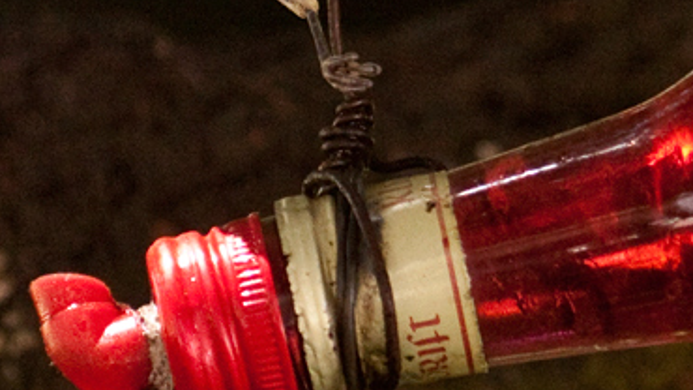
> i need the depth for the bottle neck at column 555, row 244
(A) 351 millimeters
(B) 631 millimeters
(C) 195 millimeters
A
> Let me know whether the twisted wire loop at column 345, row 289 is farther from the camera than 210 millimeters.
(A) No
(B) Yes
B
> Report the depth value at the paper label on bottle at column 409, row 280.
(A) 148 millimeters
(B) 324 millimeters
(C) 712 millimeters
(D) 67 millimeters
B
> For this image, determine the depth of the red bottle cap at column 190, row 330.
(A) 178 millimeters
(B) 318 millimeters
B
> how far away is the spot at pixel column 412, row 252 from the camera in this shot
(A) 598 millimeters
(B) 325 millimeters
B
> What depth would a depth sensor at the camera report for the spot at pixel column 510, row 308?
(A) 584 millimeters
(B) 349 millimeters
B
